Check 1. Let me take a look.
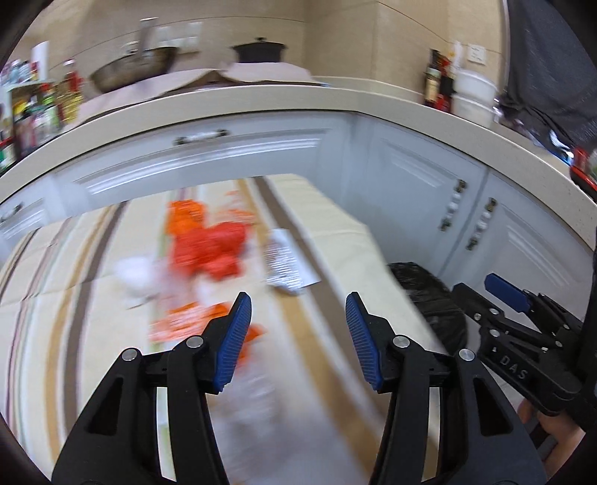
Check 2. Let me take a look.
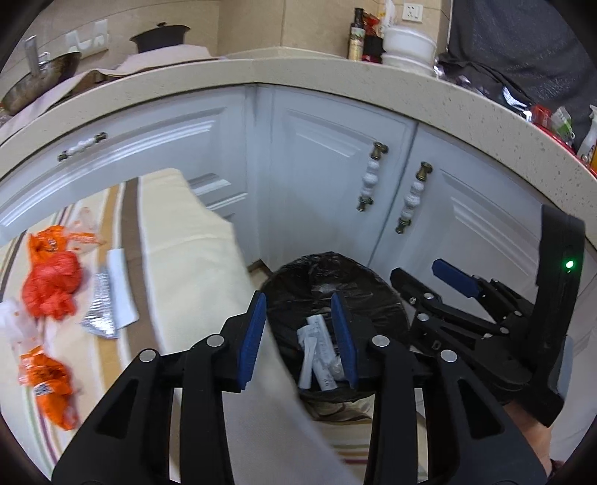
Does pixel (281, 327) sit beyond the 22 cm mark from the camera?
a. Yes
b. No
a. Yes
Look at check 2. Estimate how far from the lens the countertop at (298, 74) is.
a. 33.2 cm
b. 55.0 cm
a. 33.2 cm
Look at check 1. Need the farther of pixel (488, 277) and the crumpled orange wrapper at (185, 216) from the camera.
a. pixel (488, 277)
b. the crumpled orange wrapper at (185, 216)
b. the crumpled orange wrapper at (185, 216)
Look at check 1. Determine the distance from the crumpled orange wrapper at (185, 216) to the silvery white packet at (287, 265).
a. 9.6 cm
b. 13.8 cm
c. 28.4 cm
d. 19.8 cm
b. 13.8 cm
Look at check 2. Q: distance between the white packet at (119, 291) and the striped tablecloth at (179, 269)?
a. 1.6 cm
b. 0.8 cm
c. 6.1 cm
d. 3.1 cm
c. 6.1 cm
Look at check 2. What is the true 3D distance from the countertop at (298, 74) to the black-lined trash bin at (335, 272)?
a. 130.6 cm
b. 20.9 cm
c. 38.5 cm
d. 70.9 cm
c. 38.5 cm
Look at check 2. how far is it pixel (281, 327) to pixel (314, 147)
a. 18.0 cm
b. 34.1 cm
b. 34.1 cm
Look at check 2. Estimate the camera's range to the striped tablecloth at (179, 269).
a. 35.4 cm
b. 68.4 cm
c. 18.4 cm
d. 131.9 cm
c. 18.4 cm
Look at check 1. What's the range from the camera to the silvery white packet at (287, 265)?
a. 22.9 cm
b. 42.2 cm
a. 22.9 cm
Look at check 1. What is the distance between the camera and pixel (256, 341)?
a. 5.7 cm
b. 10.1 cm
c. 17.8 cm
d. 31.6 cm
c. 17.8 cm
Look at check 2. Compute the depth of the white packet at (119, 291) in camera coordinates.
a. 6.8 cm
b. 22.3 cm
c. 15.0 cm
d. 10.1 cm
c. 15.0 cm
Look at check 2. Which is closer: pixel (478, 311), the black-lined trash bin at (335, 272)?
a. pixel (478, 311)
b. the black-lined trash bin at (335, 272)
a. pixel (478, 311)
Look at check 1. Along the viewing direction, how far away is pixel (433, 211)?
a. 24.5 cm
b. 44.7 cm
b. 44.7 cm
